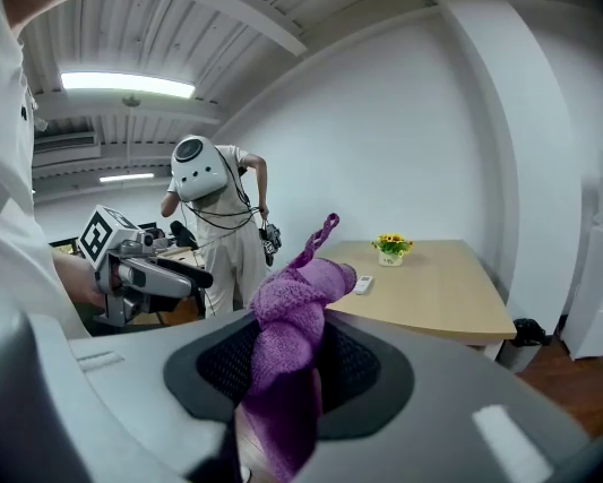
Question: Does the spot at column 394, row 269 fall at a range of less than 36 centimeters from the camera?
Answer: No.

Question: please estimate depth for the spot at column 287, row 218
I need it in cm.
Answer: ~190 centimeters.

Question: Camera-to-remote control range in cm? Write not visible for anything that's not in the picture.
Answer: ~69 centimeters.

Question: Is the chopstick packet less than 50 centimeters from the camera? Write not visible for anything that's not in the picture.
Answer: not visible

